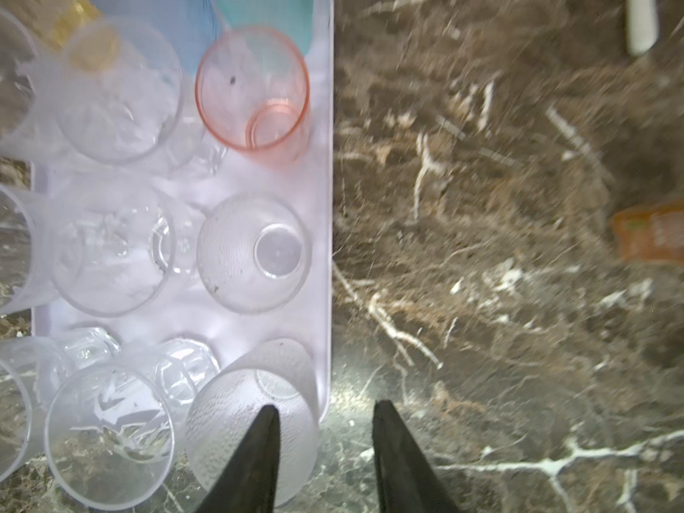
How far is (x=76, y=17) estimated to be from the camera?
209 mm

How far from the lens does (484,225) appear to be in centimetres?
26.3

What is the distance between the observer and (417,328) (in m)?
0.263

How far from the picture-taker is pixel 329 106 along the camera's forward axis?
0.254 metres

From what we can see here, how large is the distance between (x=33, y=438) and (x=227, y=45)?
0.874 ft

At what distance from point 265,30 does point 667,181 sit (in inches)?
13.75

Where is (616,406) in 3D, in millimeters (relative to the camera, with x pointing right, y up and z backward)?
(241, -124, -267)

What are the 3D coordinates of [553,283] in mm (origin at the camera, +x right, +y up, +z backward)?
(186, -22, -264)

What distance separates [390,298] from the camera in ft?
0.861

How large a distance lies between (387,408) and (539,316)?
237mm

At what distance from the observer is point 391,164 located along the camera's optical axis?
26.1cm

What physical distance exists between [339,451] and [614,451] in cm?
24.3

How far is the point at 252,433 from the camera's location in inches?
3.03

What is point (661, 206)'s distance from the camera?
227 millimetres

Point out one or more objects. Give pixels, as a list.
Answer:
- frosted glass (223, 426)
